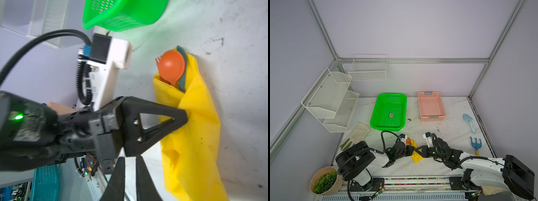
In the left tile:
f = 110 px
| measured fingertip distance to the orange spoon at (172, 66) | 13.3 cm |
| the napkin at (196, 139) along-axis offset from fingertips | 2.7 cm |
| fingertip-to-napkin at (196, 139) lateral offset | 7.4 cm to the right |
